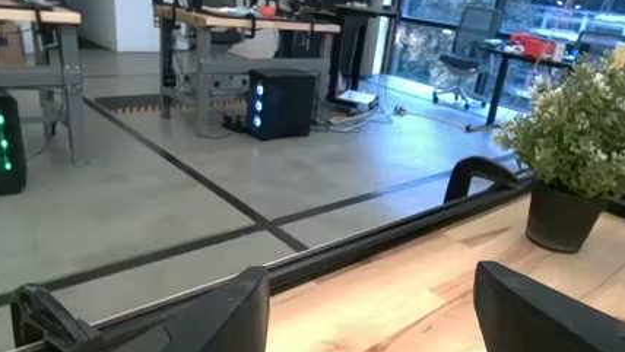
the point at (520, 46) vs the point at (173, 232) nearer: The point at (173, 232).
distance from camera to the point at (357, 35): 4.22 m.
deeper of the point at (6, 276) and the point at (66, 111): The point at (66, 111).
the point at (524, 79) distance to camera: 4.22 m.
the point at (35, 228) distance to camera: 2.02 m.
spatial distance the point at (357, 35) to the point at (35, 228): 3.07 m.
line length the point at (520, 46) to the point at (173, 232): 3.22 m.
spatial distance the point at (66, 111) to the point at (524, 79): 3.65 m.
